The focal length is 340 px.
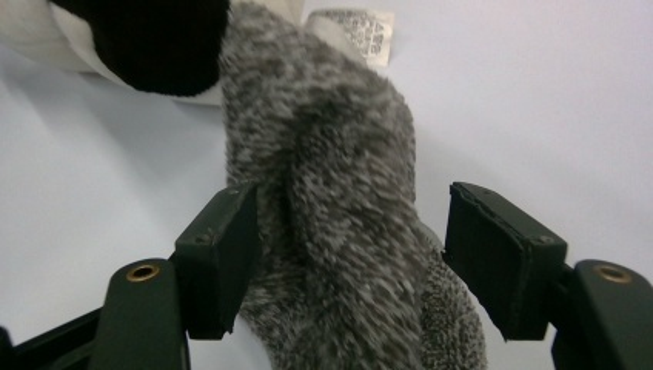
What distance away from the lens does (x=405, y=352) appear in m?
0.072

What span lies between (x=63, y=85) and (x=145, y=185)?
13.8 cm

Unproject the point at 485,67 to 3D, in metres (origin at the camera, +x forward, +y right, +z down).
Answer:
(0.219, 0.105, -0.077)

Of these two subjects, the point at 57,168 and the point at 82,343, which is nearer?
the point at 82,343

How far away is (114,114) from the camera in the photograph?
0.779 ft

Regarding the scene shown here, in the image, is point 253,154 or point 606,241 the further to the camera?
point 606,241

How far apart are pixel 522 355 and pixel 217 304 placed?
5.13 inches

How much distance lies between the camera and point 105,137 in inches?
8.96

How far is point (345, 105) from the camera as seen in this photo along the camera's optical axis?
3.55 inches

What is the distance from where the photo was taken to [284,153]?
10.1 centimetres

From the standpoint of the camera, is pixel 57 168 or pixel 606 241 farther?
pixel 57 168

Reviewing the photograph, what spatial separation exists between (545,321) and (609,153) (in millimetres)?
154

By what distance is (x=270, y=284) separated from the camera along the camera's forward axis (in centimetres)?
11.6

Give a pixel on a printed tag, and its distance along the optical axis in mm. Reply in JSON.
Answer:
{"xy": [354, 31], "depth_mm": 245}

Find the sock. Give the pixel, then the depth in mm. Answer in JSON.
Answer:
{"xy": [339, 232], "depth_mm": 85}

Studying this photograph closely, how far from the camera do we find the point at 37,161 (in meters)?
0.225

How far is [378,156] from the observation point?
0.283 feet

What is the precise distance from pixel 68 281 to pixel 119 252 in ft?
0.094

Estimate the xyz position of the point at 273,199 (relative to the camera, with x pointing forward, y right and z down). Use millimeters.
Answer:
(110, -17, 5)
